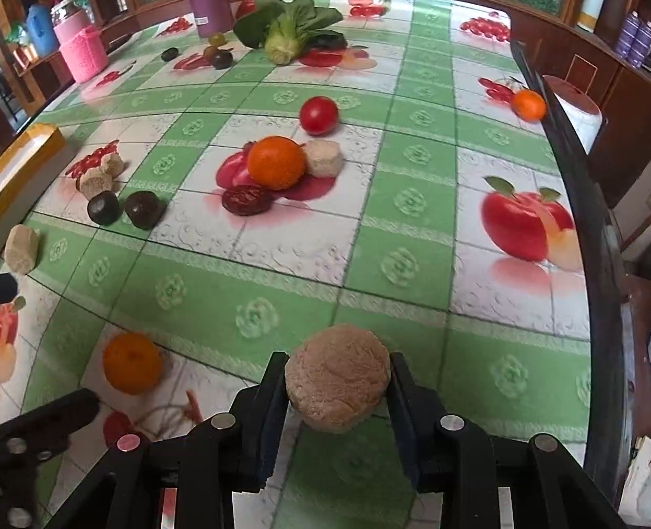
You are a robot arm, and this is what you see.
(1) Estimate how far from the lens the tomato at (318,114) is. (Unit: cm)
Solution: Around 21.5cm.
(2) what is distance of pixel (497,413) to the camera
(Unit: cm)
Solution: Somewhere near 12.8cm.
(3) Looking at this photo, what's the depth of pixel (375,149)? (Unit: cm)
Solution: Somewhere near 22.2cm.
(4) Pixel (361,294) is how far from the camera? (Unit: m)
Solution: I'd say 0.165m.
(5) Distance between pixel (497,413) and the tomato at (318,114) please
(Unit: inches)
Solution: I'd say 8.6in.
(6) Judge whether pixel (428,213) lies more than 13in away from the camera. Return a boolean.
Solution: False
